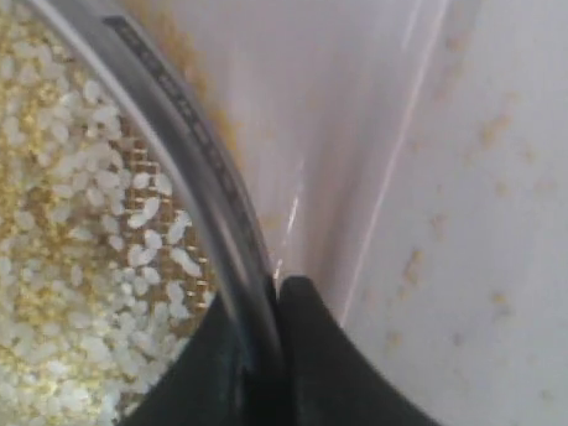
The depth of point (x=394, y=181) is 14.6 centimetres.
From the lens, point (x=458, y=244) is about 14.9 centimetres away.
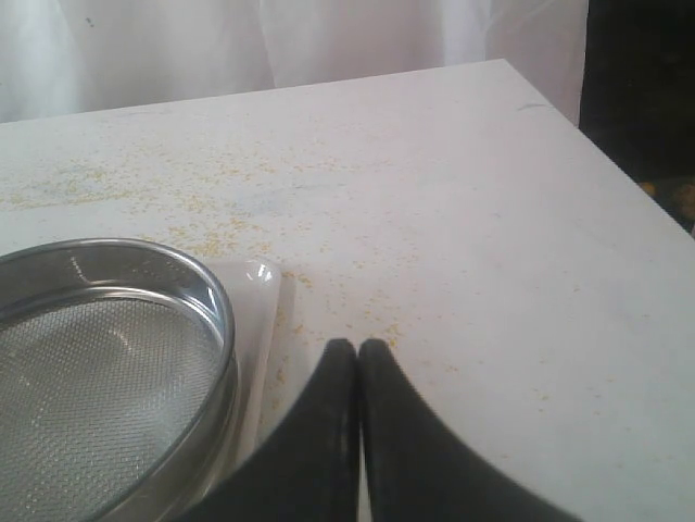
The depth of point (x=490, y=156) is 50.1 centimetres.
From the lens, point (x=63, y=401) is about 30.8 centimetres away.
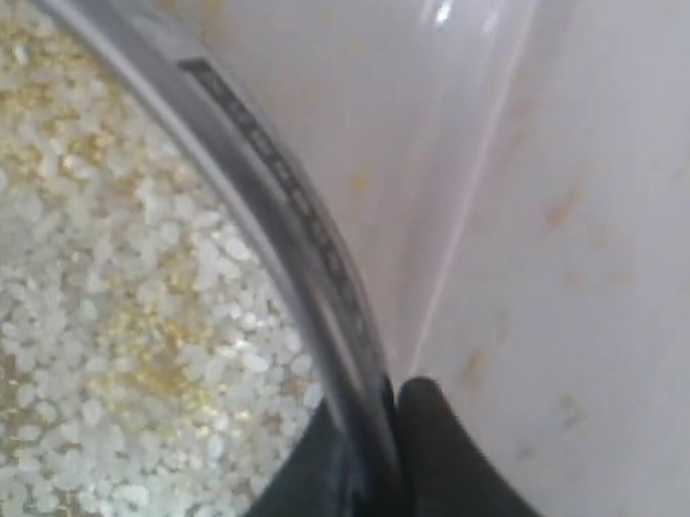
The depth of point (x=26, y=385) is 14.3 centimetres.
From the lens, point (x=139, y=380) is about 14.0 centimetres away.
